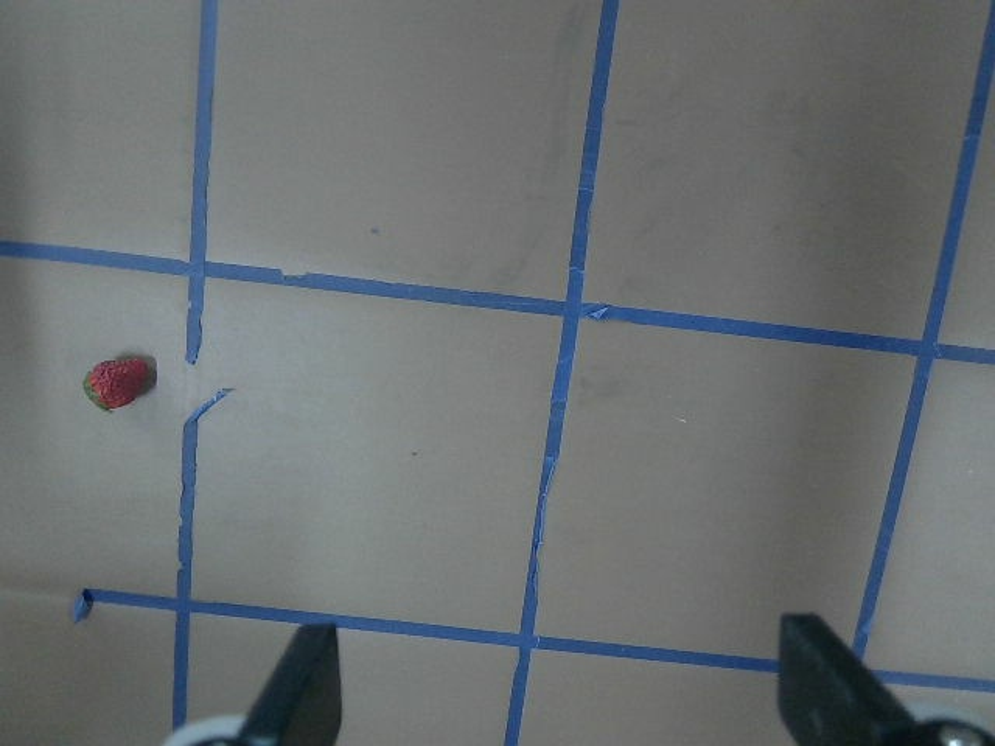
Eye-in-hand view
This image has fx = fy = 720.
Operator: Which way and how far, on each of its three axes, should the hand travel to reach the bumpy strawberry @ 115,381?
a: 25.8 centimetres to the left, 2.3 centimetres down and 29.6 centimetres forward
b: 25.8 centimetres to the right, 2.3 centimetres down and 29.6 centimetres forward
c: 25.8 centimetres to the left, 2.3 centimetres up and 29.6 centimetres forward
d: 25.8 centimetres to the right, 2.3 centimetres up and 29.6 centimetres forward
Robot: c
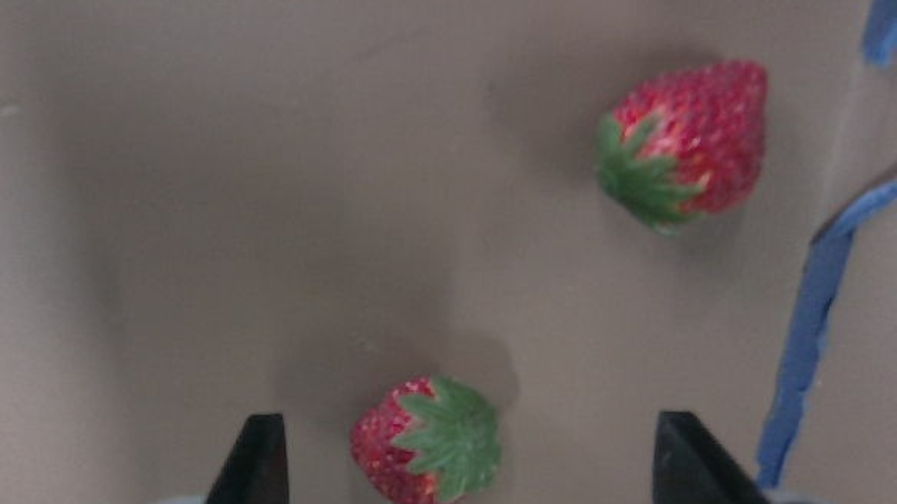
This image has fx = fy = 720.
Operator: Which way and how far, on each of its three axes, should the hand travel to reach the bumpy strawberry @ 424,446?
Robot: 1.0 centimetres to the left, 0.1 centimetres down and 0.1 centimetres forward.
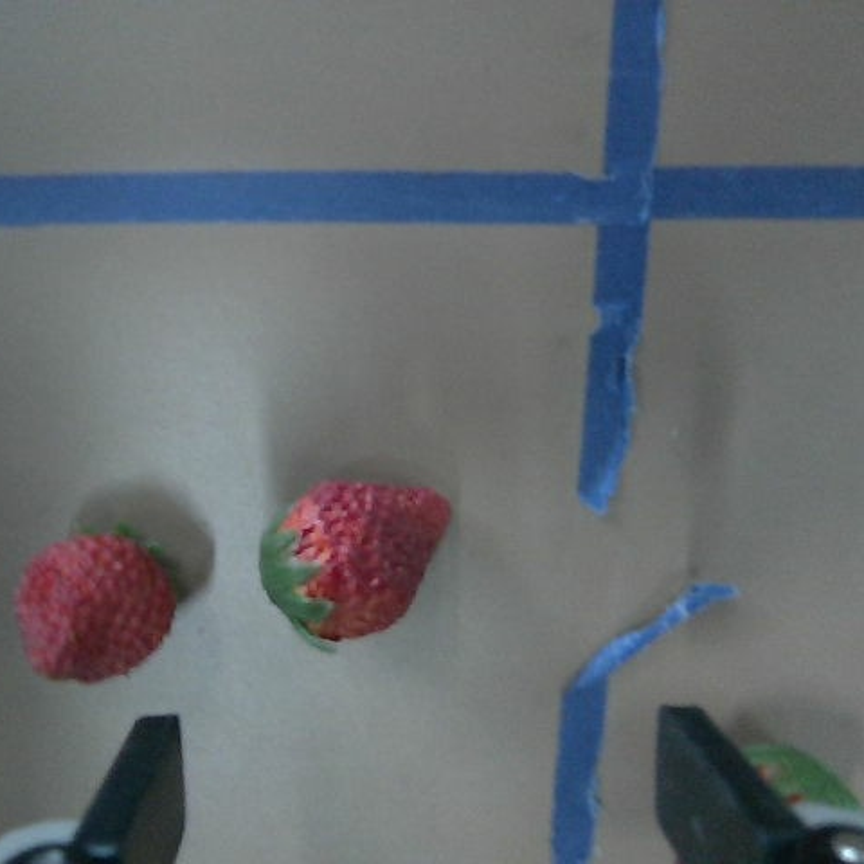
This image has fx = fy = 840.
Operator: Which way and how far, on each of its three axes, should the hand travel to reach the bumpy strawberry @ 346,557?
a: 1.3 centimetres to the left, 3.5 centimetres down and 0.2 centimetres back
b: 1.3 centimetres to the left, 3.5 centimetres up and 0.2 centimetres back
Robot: b
